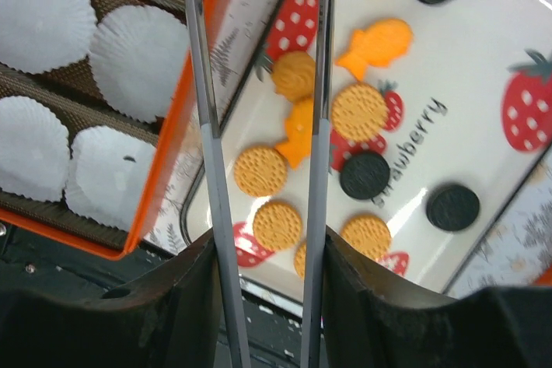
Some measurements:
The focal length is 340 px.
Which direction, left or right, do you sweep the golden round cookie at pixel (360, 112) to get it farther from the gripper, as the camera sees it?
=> Right
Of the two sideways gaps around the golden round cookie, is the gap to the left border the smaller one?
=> No
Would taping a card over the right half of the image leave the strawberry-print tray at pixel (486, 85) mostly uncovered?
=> No
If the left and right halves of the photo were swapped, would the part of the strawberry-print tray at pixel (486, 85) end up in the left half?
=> Yes
